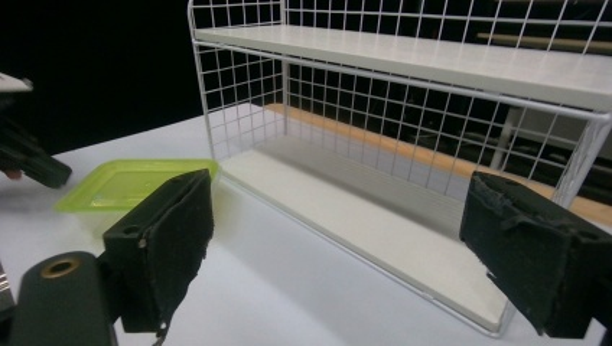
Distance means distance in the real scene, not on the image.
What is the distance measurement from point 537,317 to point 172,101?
87.5cm

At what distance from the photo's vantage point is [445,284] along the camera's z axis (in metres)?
0.28

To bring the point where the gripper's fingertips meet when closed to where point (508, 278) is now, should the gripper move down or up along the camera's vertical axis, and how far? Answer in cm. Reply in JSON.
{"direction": "down", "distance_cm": 1.9}

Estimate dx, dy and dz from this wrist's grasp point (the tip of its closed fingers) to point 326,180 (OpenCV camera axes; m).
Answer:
(0.021, 0.005, 0.324)

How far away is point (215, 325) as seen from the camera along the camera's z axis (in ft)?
0.86

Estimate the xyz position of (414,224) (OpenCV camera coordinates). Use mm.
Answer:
(124, 59, 355)

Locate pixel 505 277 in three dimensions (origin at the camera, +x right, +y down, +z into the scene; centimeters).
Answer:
(4.9, 2.6, 7.7)

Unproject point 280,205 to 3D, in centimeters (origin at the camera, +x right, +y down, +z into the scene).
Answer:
(-3.1, 4.1, 39.3)

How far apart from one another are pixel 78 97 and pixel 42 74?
0.233 ft

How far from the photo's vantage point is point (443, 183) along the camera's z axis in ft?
1.44

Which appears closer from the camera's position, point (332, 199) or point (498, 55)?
point (498, 55)

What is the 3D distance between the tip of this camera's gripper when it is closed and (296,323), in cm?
19.4

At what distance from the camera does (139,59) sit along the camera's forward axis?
0.74 m

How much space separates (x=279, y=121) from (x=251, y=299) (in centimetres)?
41.3

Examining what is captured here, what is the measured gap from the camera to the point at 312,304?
0.28 meters

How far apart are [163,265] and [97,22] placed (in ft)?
2.62

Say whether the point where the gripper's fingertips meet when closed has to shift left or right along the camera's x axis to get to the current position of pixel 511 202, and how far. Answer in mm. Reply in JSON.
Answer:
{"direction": "right", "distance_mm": 40}

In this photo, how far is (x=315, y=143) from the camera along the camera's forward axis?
542mm

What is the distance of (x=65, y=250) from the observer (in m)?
0.33

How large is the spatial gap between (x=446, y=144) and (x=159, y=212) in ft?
1.66

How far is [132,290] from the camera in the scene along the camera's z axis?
66 mm

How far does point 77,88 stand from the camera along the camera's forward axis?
67.8 centimetres

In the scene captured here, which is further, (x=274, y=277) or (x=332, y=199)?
(x=332, y=199)

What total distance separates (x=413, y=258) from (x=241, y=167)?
0.27 metres

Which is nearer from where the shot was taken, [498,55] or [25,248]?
[498,55]

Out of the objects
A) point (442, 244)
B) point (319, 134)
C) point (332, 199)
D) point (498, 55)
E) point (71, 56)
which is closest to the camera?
point (498, 55)

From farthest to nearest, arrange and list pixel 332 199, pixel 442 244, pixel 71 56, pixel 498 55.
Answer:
pixel 71 56
pixel 332 199
pixel 442 244
pixel 498 55
